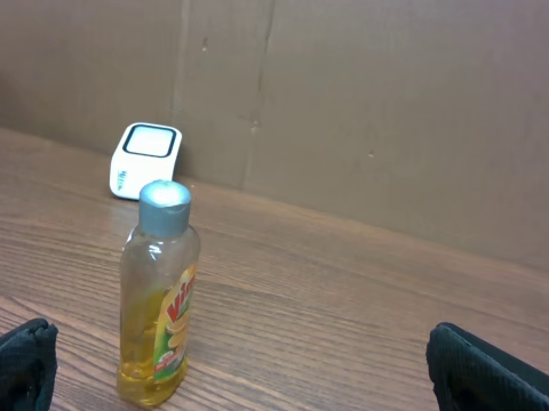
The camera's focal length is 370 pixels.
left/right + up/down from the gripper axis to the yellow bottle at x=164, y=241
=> 2.1 inches to the left / 1.6 inches down
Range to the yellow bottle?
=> 8.8 inches
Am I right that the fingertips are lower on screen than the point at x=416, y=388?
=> no
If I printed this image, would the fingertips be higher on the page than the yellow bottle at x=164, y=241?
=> no
